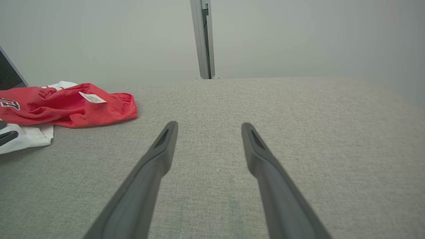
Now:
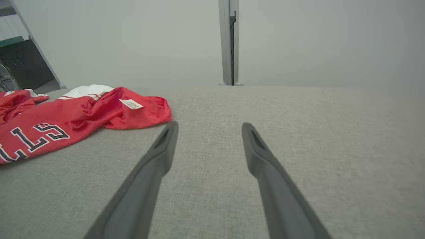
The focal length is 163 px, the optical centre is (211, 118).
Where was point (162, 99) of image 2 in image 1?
[129, 95]
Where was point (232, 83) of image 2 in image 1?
[209, 77]
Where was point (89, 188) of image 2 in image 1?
[44, 192]
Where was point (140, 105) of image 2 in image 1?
[103, 100]
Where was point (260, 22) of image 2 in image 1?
[232, 15]
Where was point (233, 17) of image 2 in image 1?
[206, 10]
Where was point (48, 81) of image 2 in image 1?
[15, 84]
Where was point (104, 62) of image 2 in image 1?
[73, 60]
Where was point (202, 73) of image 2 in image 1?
[177, 68]
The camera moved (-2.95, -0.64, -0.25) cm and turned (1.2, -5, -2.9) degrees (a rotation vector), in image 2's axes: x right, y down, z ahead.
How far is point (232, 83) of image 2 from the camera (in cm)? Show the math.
Match in image 1: (209, 77)
Lens distortion: small
Corrected for the turn = (209, 77) rotated by (-1.2, 5, 2.9) degrees = (225, 81)
Parallax in x = 225 - 232 = -7 px, too small to triangulate
Depth ≈ 70.7 cm
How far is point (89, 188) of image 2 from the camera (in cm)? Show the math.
Match in image 1: (44, 192)
Lens distortion: too large to triangulate
Depth ≈ 18.6 cm
